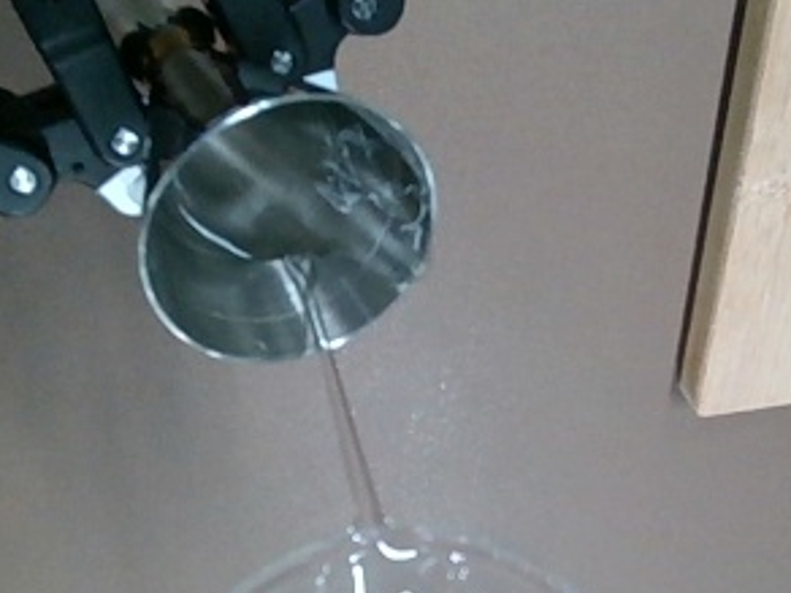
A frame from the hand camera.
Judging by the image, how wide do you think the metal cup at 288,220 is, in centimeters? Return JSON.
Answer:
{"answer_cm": 5.2}
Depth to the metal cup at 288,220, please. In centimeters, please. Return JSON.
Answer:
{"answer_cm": 17.6}
